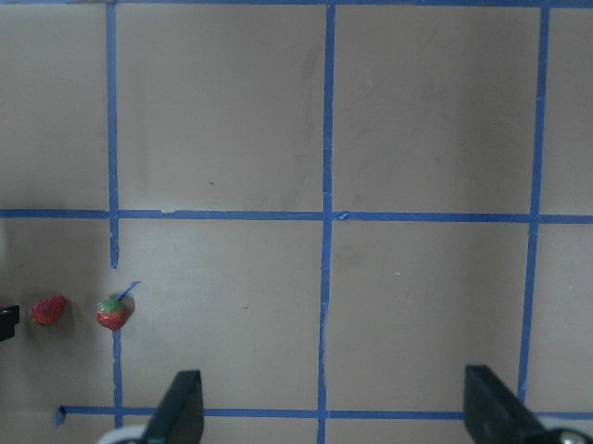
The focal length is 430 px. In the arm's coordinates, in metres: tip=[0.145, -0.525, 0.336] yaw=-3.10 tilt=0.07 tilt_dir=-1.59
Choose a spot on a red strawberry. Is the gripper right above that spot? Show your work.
Red strawberry: pixel (46, 312)
Spot straight below the gripper: (310, 264)
Error right in the picture: about -0.293 m
Error up in the picture: about -0.042 m
Picture right, in the arm's axes = (cos(yaw), sin(yaw)) = (cos(-3.10), sin(-3.10)) = (-0.999, -0.042)
Picture up, in the arm's axes = (-sin(yaw), cos(yaw)) = (0.042, -0.999)
Move = error right * picture right + error up * picture up = -0.293 * (-0.999, -0.042) + (-0.042) * (0.042, -0.999) = (0.291, 0.054) m
New position = tip + move = (0.145, -0.525) + (0.291, 0.054) = (0.436, -0.471) m
Distance to move = sqrt(0.291^2 + 0.054^2) = 0.296 m
Lined up (within 0.02 m)? 0.296 >= 0.02, so no
